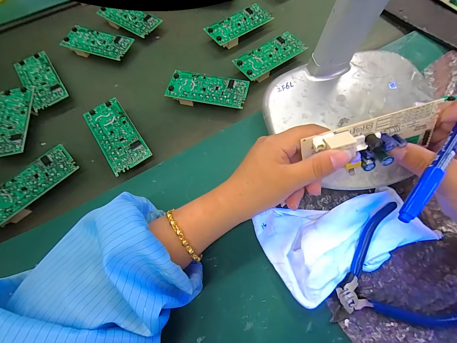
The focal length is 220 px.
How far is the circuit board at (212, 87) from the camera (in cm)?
30.6
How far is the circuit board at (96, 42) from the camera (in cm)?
35.3
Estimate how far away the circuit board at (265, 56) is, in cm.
32.8
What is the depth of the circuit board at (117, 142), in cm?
28.0
